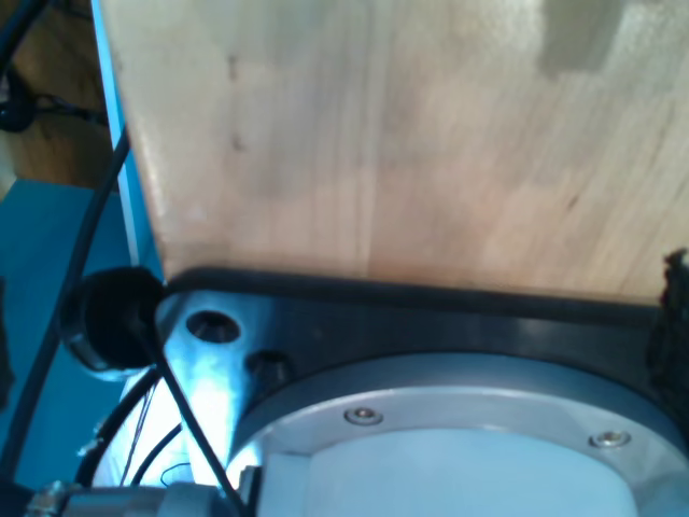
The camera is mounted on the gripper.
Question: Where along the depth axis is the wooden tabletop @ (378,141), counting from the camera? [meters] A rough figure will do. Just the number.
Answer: 0.11

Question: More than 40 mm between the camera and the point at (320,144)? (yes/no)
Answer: Yes

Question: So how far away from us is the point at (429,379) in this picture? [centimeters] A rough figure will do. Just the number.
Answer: 13

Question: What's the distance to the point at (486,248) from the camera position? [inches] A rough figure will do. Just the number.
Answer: 5

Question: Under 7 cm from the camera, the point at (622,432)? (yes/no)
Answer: No

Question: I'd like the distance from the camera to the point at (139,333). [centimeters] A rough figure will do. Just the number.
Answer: 14

